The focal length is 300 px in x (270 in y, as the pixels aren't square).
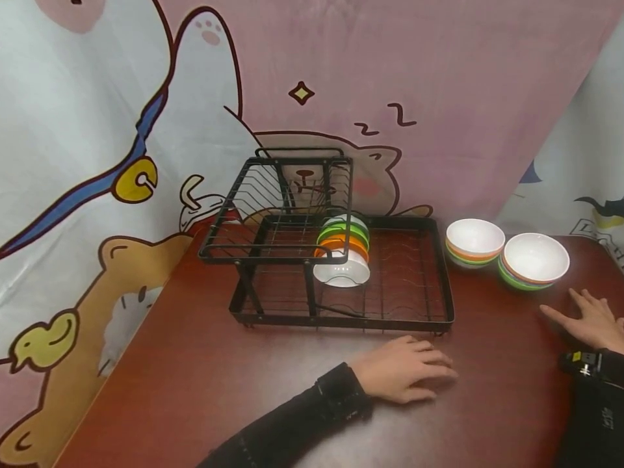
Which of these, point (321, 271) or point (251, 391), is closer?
point (251, 391)

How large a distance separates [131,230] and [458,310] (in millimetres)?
665

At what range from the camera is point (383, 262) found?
673mm

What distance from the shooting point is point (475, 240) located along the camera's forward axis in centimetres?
58.1

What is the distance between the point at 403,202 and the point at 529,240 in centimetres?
26.7

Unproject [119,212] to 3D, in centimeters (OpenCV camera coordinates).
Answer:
(-33.3, -4.2, 57.9)

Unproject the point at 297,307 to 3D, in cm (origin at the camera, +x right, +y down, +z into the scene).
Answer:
(-2.8, 16.7, 62.7)

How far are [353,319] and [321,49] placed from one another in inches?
18.73

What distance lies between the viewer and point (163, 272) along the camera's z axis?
72.3 cm

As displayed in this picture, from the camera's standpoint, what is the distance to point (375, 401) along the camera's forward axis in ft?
1.600

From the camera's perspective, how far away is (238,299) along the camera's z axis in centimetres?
59.0

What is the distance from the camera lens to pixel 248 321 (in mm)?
598

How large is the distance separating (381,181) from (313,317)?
32.9cm

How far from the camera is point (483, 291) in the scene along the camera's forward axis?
62.0cm

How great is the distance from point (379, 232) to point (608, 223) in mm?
502

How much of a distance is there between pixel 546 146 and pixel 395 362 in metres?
0.493

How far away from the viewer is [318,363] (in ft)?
1.790

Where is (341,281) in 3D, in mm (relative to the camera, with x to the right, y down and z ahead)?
(63, 113, 634)

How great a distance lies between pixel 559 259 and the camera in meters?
0.514

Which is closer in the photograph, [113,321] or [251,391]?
[251,391]
